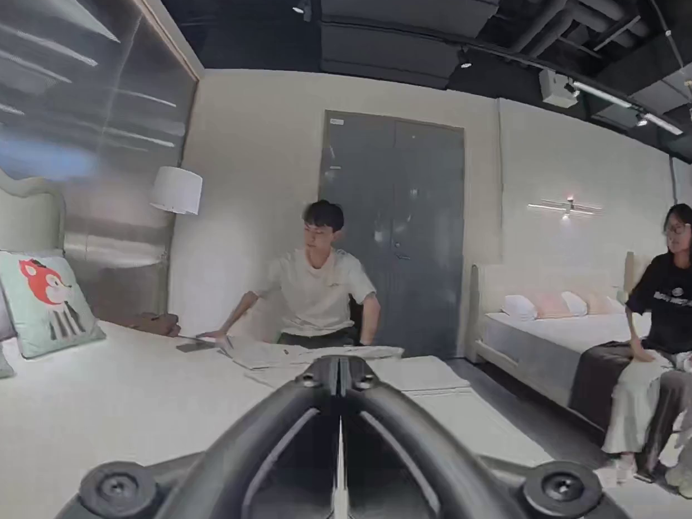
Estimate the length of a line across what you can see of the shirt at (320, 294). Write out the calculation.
Actual span ~ 49.8 cm
Edge pixels: (289, 253), (345, 328)
Span in pixels = sqrt((345 - 289)**2 + (328 - 253)**2) = 94 px
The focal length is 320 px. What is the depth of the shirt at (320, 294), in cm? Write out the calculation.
Distance from the camera = focal length * actual span / span in pixels = 320 * 49.8 / 94 = 169.5 cm
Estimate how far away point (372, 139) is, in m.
3.020
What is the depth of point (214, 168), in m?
2.856
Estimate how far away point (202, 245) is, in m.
2.745
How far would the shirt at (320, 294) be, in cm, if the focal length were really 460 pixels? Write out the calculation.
Distance from the camera = focal length * actual span / span in pixels = 460 * 49.8 / 94 = 243.7 cm
